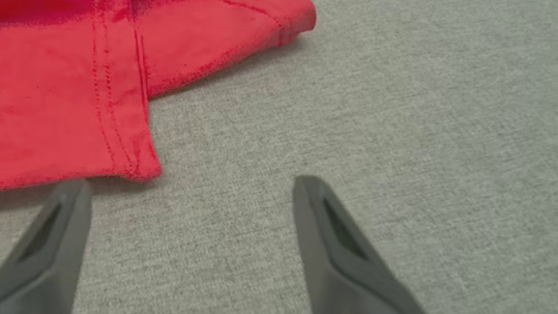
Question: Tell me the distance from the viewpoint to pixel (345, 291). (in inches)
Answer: It's roughly 3.3 inches from the lens.

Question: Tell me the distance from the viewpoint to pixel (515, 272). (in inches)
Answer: It's roughly 6.7 inches from the lens.

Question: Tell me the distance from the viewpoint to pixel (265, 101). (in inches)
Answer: It's roughly 8.4 inches from the lens.

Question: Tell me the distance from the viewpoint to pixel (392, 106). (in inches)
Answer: It's roughly 8.5 inches from the lens.

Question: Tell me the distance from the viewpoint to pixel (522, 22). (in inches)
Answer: It's roughly 10.4 inches from the lens.

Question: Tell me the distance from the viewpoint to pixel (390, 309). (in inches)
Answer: It's roughly 3.1 inches from the lens.

